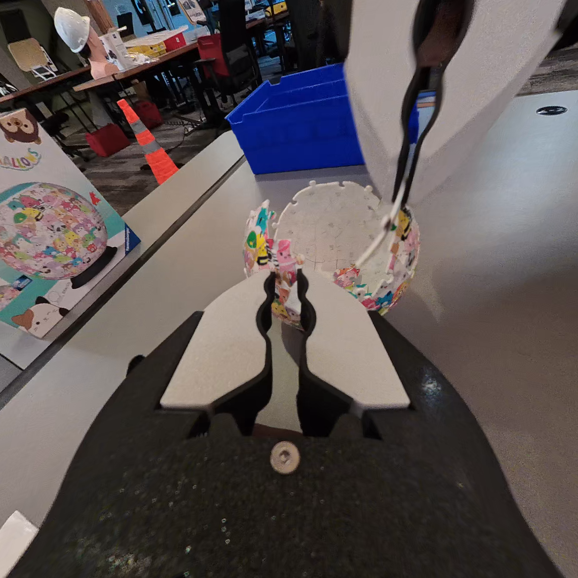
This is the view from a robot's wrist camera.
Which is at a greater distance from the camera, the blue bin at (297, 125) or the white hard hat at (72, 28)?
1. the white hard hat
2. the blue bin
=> 1
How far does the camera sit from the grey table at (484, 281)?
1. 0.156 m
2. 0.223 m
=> 2
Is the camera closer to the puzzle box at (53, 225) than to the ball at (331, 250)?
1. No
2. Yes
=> 1
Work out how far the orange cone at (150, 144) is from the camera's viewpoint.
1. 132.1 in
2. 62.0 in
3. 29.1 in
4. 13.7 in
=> 2
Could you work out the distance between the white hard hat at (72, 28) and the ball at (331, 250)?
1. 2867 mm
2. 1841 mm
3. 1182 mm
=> 1
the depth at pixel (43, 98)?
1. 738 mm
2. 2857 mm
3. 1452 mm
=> 2
